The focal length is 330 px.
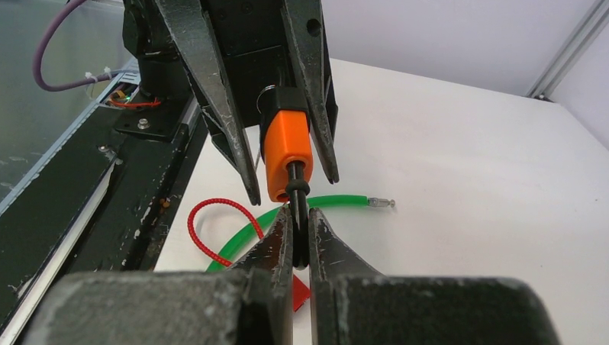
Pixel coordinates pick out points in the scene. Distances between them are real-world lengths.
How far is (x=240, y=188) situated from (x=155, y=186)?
0.090 m

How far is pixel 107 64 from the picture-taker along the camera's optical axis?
1.646ft

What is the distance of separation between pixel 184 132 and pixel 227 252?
0.620 ft

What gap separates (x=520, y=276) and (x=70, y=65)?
0.655 meters

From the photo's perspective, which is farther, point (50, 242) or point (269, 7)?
point (50, 242)

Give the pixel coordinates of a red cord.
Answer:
[191, 223]

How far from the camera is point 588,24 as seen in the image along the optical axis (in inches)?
26.65

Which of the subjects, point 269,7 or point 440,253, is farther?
point 440,253

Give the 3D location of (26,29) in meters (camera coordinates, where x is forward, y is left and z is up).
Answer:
(0.521, 0.447, 0.230)

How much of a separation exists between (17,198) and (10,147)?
0.080m

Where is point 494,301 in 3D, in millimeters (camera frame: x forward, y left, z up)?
(32, -19, -13)

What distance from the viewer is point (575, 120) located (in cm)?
67.4

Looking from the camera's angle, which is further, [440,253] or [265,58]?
[440,253]

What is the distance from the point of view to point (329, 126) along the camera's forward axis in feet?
0.572

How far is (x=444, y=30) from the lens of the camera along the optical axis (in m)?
0.703

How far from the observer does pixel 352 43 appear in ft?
2.377

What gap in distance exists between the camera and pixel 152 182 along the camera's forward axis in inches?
13.83

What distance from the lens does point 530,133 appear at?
599 mm
